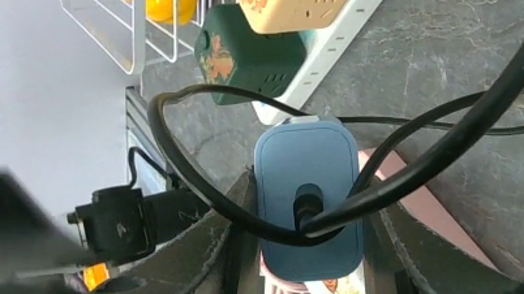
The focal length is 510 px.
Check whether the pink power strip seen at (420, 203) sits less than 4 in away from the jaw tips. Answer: No
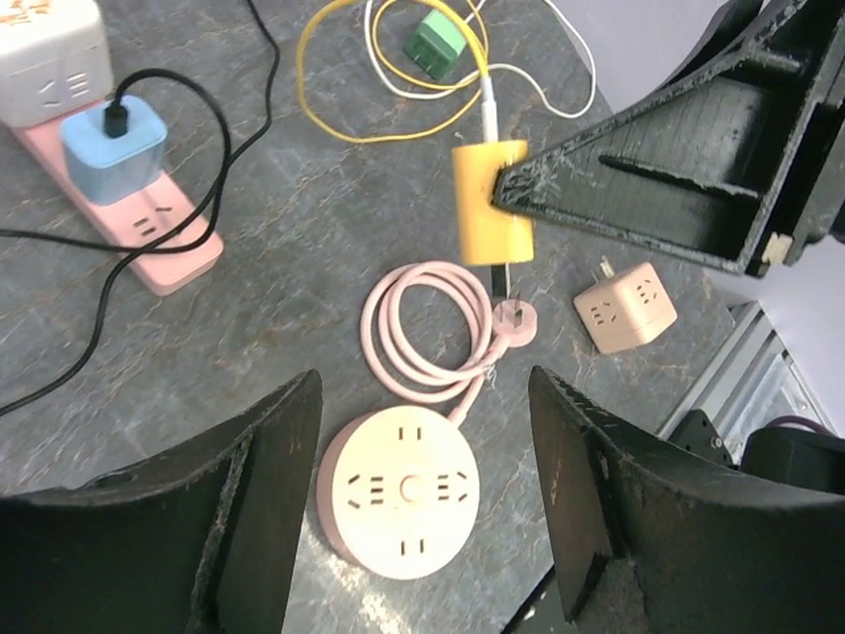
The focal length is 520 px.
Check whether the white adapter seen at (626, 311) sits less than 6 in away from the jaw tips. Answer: No
